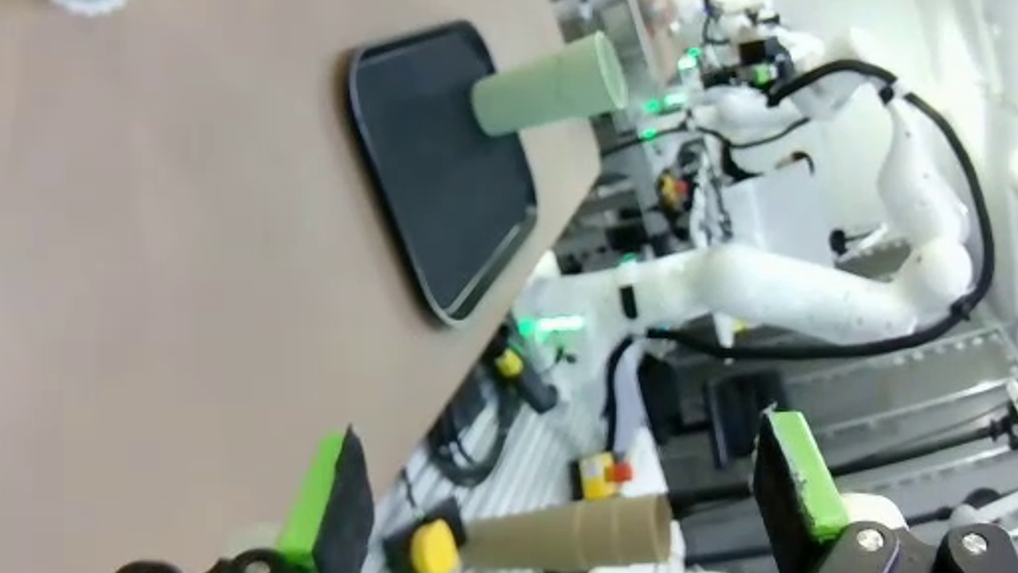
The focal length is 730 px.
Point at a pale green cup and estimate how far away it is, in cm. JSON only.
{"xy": [577, 82], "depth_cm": 76.3}
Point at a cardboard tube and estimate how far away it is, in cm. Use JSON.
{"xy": [613, 532], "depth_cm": 76.4}
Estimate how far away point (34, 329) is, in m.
0.285
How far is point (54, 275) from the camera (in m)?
0.303
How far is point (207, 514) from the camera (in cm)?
34.9
